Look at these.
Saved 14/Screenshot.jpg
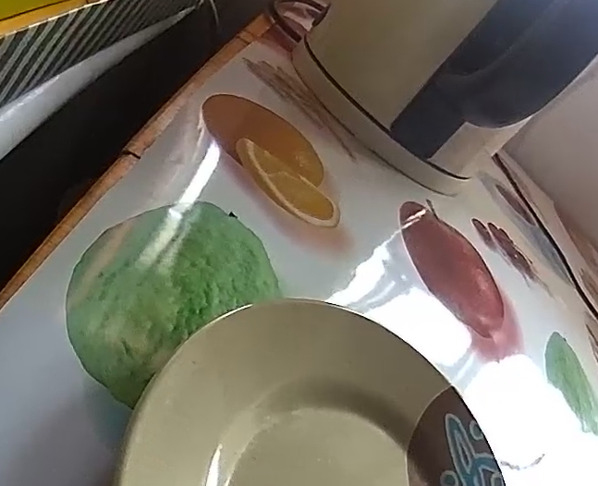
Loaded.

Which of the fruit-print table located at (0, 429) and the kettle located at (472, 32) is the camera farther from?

The kettle.

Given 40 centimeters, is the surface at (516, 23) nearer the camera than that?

Yes.

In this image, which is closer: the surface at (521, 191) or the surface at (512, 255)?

The surface at (512, 255).

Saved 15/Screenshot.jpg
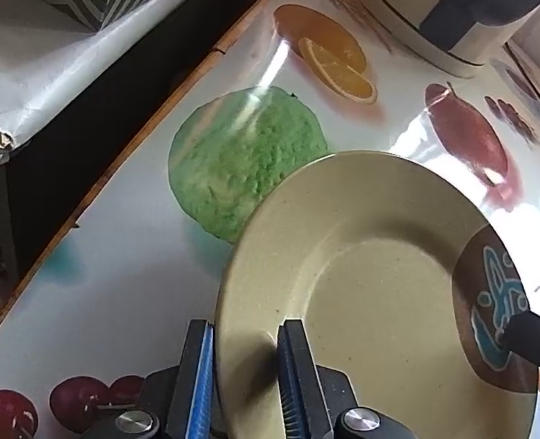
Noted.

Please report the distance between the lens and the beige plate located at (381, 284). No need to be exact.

16 centimeters.

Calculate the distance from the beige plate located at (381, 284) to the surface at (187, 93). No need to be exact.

12 centimeters.

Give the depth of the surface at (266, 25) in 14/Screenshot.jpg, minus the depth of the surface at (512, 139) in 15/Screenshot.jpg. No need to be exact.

6 centimeters.

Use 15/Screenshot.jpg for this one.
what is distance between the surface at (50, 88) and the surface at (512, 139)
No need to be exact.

33 centimeters.

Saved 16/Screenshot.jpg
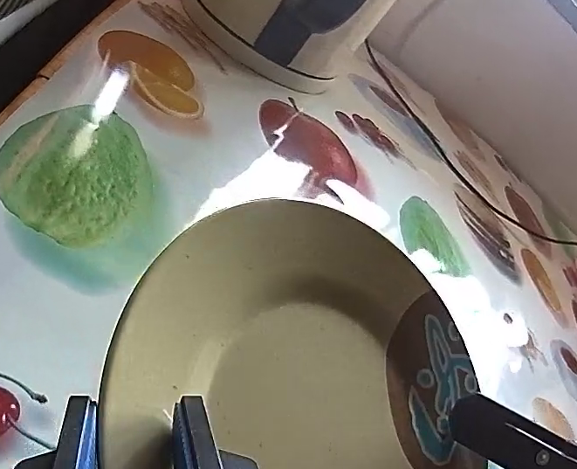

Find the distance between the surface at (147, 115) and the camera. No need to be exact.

28 centimeters.

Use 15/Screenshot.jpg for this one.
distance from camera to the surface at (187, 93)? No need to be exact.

19 centimeters.

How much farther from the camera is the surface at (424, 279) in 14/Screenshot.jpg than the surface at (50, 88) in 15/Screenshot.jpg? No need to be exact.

11 centimeters.

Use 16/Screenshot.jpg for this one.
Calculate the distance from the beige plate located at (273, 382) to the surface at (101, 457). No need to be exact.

6 centimeters.

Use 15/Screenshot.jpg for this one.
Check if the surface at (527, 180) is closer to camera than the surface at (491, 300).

No.

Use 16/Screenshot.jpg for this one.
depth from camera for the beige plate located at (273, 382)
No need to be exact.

15 centimeters.

